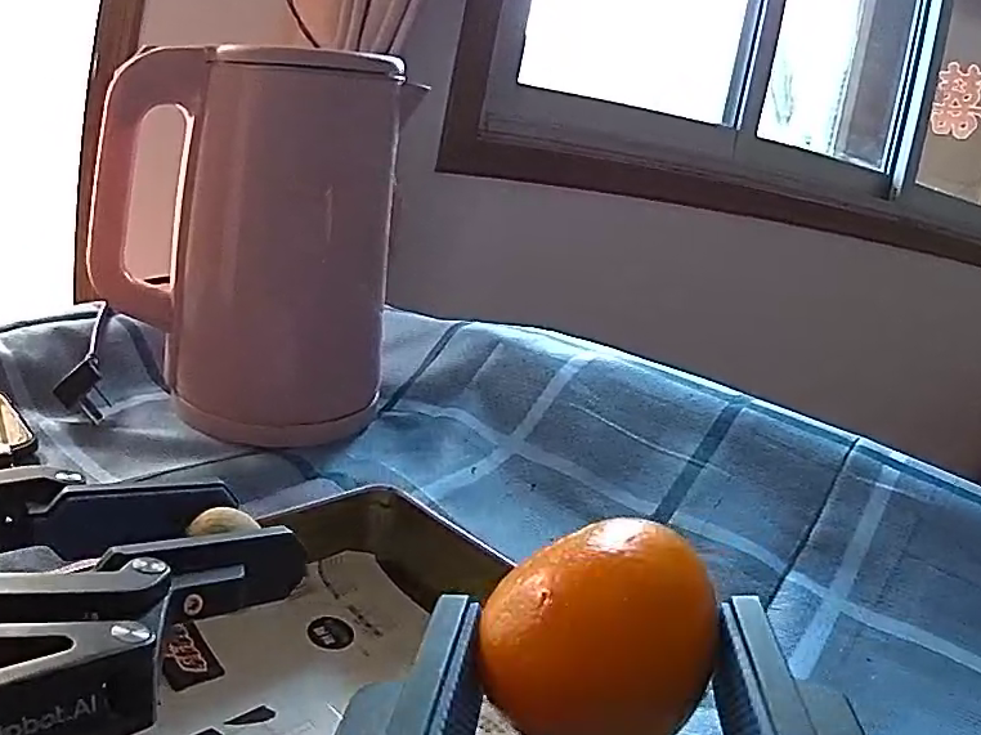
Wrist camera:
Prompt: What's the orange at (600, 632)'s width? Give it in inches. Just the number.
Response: 1.4

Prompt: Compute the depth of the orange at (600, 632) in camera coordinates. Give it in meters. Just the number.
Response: 0.103

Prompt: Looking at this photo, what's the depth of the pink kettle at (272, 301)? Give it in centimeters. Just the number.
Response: 42.0

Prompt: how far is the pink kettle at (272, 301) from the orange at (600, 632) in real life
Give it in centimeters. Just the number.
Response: 37.8

